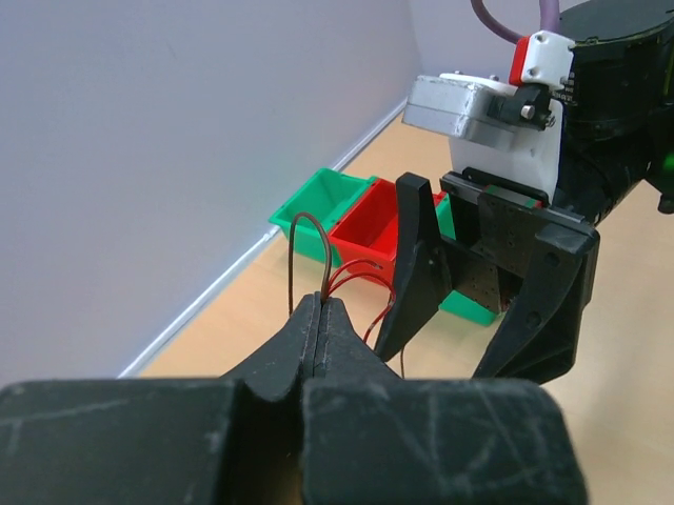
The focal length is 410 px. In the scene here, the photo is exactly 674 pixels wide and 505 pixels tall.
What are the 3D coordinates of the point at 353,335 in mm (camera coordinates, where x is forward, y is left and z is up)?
(103, -3, -19)

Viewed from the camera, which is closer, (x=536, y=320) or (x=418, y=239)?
(x=536, y=320)

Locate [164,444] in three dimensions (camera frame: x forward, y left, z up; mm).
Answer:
(31, 13, -14)

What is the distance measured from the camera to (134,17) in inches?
20.11

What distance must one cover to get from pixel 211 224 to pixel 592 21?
0.59 metres

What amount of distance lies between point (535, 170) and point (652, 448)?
0.32 metres

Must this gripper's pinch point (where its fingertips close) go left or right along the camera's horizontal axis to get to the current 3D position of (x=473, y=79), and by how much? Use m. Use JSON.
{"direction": "right", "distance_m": 0.063}

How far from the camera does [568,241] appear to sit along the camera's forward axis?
0.17 meters

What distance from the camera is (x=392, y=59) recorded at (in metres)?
0.89

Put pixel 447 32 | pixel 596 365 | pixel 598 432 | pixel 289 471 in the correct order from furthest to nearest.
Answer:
pixel 447 32
pixel 596 365
pixel 598 432
pixel 289 471

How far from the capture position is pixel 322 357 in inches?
3.51

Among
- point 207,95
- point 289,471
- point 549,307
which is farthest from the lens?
point 207,95

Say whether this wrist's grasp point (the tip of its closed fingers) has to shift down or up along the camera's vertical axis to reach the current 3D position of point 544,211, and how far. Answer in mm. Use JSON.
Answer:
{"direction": "up", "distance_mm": 38}

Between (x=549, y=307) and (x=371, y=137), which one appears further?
(x=371, y=137)

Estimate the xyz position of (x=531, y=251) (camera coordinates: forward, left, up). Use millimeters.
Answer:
(205, -96, 3)

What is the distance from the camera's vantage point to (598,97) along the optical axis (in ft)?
0.67

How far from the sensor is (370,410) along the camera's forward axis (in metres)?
0.03

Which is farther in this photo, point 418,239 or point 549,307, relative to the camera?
point 418,239

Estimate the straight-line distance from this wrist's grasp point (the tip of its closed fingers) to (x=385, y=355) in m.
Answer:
0.13

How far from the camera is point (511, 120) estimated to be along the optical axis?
6.72 inches

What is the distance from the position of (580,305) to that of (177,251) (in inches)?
23.18

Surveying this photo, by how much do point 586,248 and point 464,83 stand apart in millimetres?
86

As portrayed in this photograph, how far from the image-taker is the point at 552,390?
0.41 metres

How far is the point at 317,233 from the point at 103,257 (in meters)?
0.30

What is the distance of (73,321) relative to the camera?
0.56 metres

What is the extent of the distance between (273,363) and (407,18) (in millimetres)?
979

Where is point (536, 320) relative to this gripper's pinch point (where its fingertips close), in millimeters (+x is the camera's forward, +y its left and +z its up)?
(44, -99, -13)
